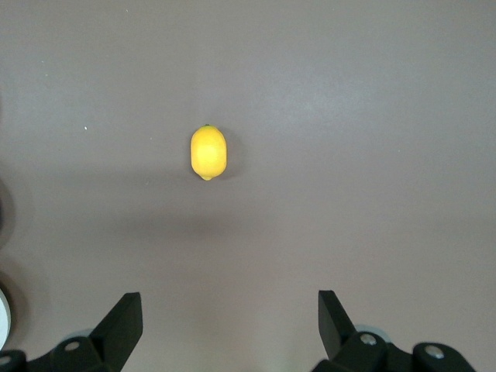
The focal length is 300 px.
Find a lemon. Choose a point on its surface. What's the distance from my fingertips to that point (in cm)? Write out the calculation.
Where the fingertips would meet: at (230, 296), depth ~ 16.4 cm
Lemon: at (209, 147), depth ~ 47.8 cm
Forward = object depth - fingertip depth = 47.8 - 16.4 = 31.4 cm
Right of the fingertips ~ -5.3 cm
Down from the fingertips ~ -12.3 cm
Total distance = sqrt(forward**2 + right**2 + down**2) = sqrt(31.4**2 + (-5.3)**2 + (-12.3)**2) = 34.1 cm
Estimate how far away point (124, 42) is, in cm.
50.6
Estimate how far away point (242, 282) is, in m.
0.583
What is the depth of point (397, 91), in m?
0.516
